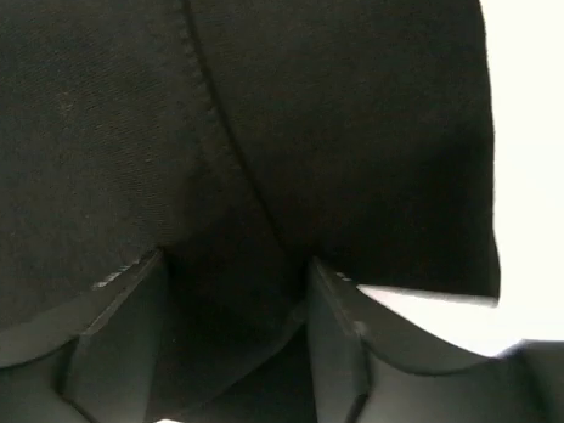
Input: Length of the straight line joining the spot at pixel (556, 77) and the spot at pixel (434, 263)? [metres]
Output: 0.064 m
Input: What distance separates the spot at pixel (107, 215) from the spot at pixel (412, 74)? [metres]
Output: 0.103 m
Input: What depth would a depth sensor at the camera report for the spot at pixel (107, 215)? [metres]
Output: 0.150 m
